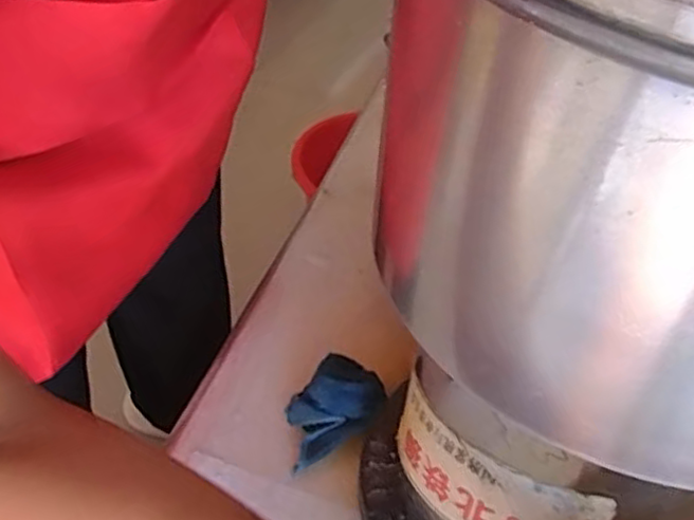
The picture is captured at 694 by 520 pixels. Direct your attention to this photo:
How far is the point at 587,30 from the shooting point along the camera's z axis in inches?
6.35

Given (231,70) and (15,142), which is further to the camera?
(231,70)

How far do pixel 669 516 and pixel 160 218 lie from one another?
1.471ft

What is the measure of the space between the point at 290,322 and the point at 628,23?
515 millimetres

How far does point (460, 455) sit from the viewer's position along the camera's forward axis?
0.35 meters

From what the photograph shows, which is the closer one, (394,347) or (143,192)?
(143,192)

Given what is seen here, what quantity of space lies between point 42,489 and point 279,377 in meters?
0.36

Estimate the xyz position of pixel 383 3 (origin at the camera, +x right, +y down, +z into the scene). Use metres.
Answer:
(0.138, -0.967, 2.586)

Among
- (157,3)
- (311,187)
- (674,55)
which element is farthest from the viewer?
(311,187)

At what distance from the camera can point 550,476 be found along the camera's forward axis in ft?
0.98

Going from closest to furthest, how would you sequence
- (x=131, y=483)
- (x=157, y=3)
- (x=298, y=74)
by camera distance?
1. (x=131, y=483)
2. (x=157, y=3)
3. (x=298, y=74)

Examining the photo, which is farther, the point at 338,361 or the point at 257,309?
the point at 257,309

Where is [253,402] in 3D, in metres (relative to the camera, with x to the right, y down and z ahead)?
(-0.078, 0.119, 0.575)

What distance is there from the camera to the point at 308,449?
20.89 inches

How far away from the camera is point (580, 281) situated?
26.1 centimetres

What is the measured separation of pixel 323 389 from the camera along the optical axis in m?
0.54

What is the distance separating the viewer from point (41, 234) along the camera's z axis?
496mm

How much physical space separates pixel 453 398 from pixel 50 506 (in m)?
0.18

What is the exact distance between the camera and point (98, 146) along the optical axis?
1.640 ft

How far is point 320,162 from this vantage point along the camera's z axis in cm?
116.0

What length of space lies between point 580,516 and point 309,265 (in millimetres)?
416

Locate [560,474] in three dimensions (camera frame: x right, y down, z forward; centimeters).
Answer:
(9.2, 9.2, 29.5)

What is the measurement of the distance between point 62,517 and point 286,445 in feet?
1.04
